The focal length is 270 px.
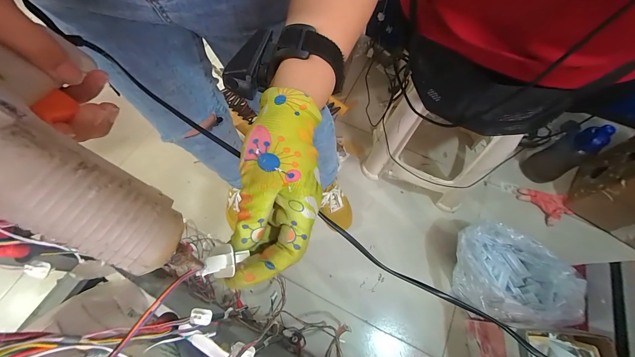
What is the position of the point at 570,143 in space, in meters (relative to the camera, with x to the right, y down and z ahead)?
(0.831, -0.115, 0.890)

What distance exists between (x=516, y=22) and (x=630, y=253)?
3.739 feet

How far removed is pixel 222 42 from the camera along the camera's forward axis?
1.344 ft

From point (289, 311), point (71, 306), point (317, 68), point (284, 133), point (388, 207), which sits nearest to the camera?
point (284, 133)

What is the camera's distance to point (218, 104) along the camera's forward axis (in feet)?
1.777

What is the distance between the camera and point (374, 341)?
0.774 m

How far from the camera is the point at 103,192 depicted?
0.133 metres

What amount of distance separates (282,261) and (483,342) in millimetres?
798

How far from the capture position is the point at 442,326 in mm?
809

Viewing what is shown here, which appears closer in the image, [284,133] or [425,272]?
[284,133]

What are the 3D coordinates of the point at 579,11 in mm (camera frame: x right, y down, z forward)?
(289, -185, 298)

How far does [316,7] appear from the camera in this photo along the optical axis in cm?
24.0

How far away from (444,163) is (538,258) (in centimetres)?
40.8

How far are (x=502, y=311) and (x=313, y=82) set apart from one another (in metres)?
0.757

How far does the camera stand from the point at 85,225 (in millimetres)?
128

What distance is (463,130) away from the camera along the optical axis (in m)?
1.078

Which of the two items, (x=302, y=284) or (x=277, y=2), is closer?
(x=277, y=2)

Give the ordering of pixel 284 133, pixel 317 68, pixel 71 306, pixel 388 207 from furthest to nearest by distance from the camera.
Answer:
pixel 388 207
pixel 71 306
pixel 317 68
pixel 284 133

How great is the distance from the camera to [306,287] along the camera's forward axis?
82.2 centimetres

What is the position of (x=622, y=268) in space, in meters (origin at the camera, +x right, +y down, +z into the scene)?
(0.738, 0.219, 0.656)

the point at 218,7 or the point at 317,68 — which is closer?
the point at 317,68

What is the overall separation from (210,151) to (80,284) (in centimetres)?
34.4

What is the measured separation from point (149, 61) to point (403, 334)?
888mm
